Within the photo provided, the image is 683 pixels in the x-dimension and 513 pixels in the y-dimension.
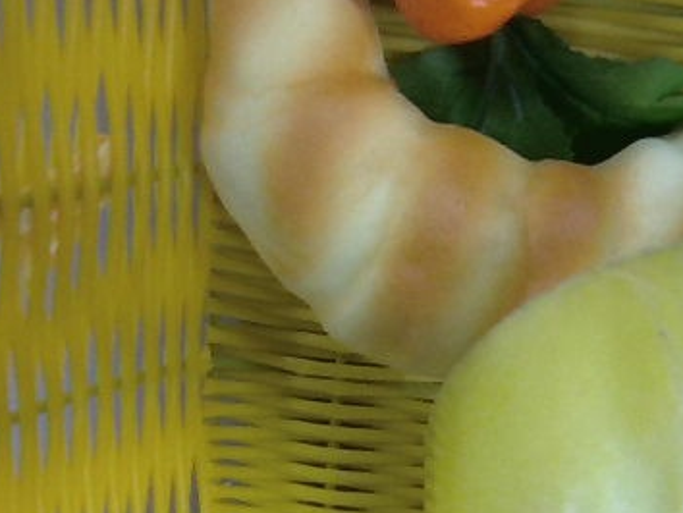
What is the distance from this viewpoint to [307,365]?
0.225m

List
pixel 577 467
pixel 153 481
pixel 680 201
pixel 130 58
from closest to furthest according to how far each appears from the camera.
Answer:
pixel 577 467 → pixel 680 201 → pixel 130 58 → pixel 153 481

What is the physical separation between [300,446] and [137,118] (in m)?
0.090

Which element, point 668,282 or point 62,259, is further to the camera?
point 62,259

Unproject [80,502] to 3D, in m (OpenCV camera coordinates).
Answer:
(-0.058, 0.055, 0.202)

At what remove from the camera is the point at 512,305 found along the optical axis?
6.93 inches

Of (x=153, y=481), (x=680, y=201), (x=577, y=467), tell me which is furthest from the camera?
(x=153, y=481)

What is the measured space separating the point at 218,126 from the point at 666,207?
9.0cm

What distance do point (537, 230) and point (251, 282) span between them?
79 mm

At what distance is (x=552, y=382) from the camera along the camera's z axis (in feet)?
0.398

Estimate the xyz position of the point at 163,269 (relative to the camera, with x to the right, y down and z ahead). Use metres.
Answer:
(-0.041, 0.003, 0.213)

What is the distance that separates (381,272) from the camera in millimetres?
177

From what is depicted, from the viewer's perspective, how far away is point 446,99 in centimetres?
20.0

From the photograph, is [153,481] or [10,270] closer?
[10,270]

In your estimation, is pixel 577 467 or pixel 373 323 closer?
pixel 577 467

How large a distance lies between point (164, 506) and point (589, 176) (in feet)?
0.431

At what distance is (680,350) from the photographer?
0.114m

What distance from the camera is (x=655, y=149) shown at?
17.8 centimetres

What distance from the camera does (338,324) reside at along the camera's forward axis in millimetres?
184

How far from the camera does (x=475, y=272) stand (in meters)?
0.175

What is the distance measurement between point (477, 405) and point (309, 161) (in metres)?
0.065

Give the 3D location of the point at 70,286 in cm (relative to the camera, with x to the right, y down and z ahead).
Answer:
(-5.6, 0.6, 19.1)
